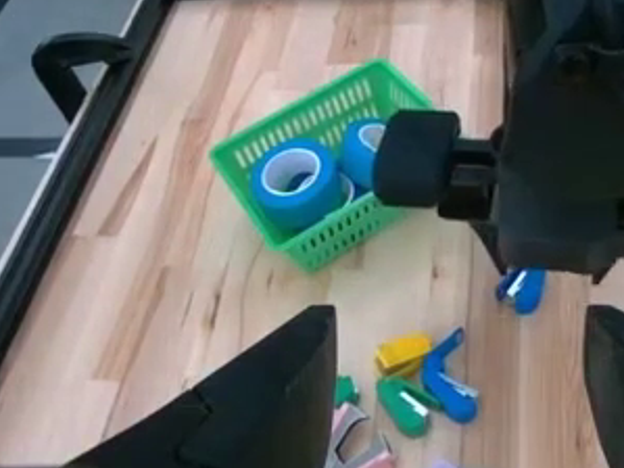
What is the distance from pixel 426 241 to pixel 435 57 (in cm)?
19.4

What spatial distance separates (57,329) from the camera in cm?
51.3

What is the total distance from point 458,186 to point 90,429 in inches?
11.36

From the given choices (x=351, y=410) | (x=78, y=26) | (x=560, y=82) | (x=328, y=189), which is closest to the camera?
(x=560, y=82)

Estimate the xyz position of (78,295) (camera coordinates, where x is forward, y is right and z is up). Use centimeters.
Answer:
(52.6, -17.0, -4.5)

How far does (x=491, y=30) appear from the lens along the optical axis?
0.588 m

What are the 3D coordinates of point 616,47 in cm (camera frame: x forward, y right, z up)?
(18.6, 8.9, 5.5)

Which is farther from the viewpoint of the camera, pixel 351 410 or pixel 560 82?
pixel 351 410

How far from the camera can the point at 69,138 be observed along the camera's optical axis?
0.612 meters

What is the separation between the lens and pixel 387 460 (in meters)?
0.388

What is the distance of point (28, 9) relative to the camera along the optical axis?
7.806 ft

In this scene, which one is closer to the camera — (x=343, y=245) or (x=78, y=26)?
(x=343, y=245)

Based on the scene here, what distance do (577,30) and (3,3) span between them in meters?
2.622

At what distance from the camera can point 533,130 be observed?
0.212m

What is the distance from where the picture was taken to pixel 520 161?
22.4cm

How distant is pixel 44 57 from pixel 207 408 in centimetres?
65.0

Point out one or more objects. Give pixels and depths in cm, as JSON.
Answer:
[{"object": "green bin", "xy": [278, 224], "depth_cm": 47.4}]

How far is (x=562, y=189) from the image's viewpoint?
230mm
